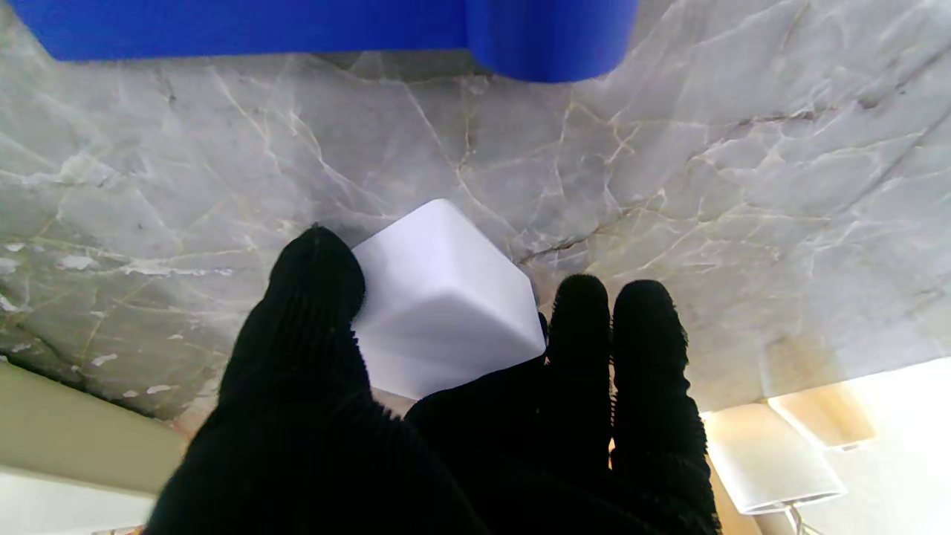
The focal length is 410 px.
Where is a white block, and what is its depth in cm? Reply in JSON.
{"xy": [446, 304], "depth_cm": 10.0}
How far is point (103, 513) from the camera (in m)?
0.21
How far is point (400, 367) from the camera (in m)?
0.12
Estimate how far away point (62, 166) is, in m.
0.09
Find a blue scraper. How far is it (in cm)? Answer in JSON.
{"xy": [312, 26], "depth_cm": 6.9}
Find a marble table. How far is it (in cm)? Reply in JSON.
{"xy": [706, 172], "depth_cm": 11.9}
